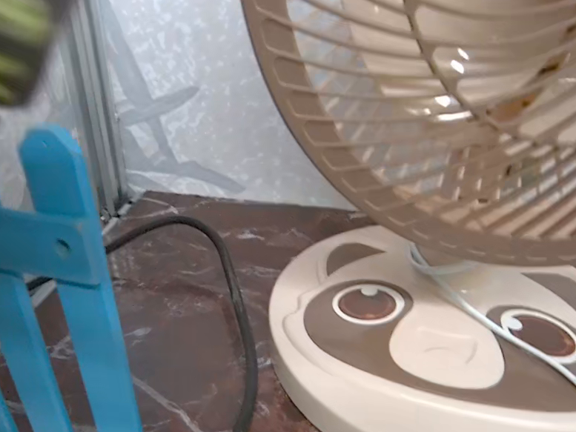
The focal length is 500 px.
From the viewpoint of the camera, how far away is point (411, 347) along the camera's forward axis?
0.277m

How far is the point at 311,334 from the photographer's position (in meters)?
0.288

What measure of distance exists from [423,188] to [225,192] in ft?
1.148

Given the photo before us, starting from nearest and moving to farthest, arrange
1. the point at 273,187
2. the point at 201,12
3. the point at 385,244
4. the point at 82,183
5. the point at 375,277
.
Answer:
the point at 82,183
the point at 375,277
the point at 385,244
the point at 201,12
the point at 273,187

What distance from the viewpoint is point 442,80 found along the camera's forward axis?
0.595 feet

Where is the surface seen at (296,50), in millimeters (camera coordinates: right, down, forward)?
(1, -51, 179)

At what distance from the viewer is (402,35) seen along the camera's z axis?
0.174 meters

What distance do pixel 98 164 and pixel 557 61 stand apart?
0.427 meters

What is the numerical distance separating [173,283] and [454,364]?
0.672 ft

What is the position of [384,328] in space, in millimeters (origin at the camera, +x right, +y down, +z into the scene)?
(54, 62, 290)

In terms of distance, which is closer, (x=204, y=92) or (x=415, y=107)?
(x=415, y=107)

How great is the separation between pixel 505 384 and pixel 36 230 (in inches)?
9.04

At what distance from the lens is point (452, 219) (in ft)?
0.678

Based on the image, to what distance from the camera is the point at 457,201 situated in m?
0.203

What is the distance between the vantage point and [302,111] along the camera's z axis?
19.0cm

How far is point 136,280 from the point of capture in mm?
373

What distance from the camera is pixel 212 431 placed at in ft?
0.832

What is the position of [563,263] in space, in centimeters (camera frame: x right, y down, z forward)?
(10.8, 2.0, 21.6)

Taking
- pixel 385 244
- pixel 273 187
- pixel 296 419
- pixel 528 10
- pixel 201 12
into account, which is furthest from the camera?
pixel 273 187

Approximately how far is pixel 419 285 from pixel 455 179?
135mm

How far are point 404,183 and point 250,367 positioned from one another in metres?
0.149

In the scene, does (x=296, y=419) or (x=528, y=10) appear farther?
(x=296, y=419)
